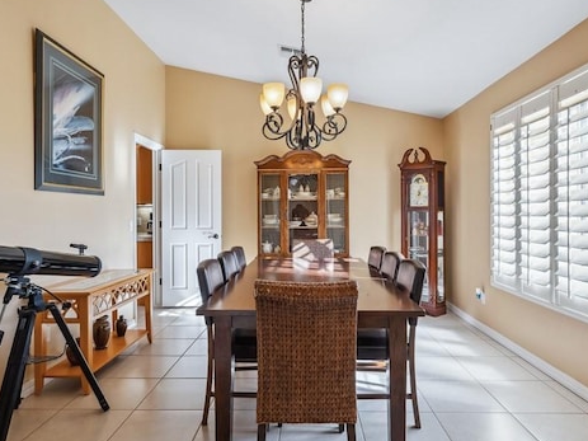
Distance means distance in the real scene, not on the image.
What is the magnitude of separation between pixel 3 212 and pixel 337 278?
202cm

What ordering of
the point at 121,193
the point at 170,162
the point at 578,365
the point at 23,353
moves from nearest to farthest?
the point at 23,353 → the point at 578,365 → the point at 121,193 → the point at 170,162

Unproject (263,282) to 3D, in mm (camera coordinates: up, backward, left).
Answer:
(-253, -1680, 125)

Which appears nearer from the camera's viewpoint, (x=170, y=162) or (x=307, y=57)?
(x=307, y=57)

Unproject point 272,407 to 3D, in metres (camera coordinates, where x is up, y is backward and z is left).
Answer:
(-0.78, -1.74, 0.09)

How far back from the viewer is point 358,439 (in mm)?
2154

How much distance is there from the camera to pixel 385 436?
2.17 m

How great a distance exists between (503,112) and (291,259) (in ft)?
7.32

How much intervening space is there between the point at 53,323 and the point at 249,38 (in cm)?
286

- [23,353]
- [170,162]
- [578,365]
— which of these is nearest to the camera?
[23,353]

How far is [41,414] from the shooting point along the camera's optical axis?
94.9 inches

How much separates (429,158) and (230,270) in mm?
2897

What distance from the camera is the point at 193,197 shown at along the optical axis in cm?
491

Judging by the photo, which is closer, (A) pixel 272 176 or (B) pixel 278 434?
(B) pixel 278 434

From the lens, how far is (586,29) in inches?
98.8

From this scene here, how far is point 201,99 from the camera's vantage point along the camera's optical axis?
5.12 m

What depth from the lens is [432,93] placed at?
4.29m

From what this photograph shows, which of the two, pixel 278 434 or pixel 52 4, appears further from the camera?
pixel 52 4

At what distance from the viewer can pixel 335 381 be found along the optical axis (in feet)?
5.66

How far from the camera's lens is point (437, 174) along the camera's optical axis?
15.2 ft

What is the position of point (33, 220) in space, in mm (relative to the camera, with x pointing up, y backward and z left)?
(1, -2685, 1696)

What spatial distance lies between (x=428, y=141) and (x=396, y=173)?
22.3 inches

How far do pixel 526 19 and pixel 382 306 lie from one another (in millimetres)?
2153
